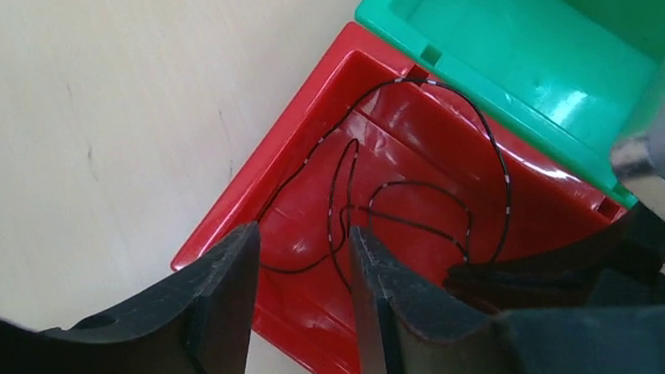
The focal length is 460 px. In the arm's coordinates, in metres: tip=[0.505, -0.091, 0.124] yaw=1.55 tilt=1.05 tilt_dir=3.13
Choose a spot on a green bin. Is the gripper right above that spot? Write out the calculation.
Green bin: pixel (547, 1)
Where the gripper would land: (314, 242)
Offset right in the picture ≈ 0.133 m
Offset up in the picture ≈ 0.133 m
Picture right, in the arm's axes = (cos(yaw), sin(yaw)) = (cos(1.55), sin(1.55)) = (0.021, 1.000)
Picture up, in the arm's axes = (-sin(yaw), cos(yaw)) = (-1.000, 0.021)
Move = offset right × picture right + offset up × picture up = 0.133 × (0.021, 1.000) + 0.133 × (-1.000, 0.021) = (-0.130, 0.136) m
Goal = tip + move = (0.505, -0.091) + (-0.130, 0.136) = (0.375, 0.045) m
Length of the move = √((-0.130)² + 0.136²) = 0.188 m
Lined up (within 0.02 m)? 0.188 ≥ 0.02, so no
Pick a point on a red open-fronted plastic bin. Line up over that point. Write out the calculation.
Red open-fronted plastic bin: pixel (437, 120)
Where the gripper would land: (314, 242)
Offset right in the picture ≈ 0.054 m
Offset up in the picture ≈ 0.048 m
Picture right, in the arm's axes = (cos(yaw), sin(yaw)) = (cos(1.55), sin(1.55)) = (0.021, 1.000)
Picture up, in the arm's axes = (-sin(yaw), cos(yaw)) = (-1.000, 0.021)
Move = offset right × picture right + offset up × picture up = 0.054 × (0.021, 1.000) + 0.048 × (-1.000, 0.021) = (-0.047, 0.055) m
Goal = tip + move = (0.505, -0.091) + (-0.047, 0.055) = (0.458, -0.036) m
Length of the move = √((-0.047)² + 0.055²) = 0.072 m
Already lined up (within 0.02 m)? 0.072 ≥ 0.02, so no
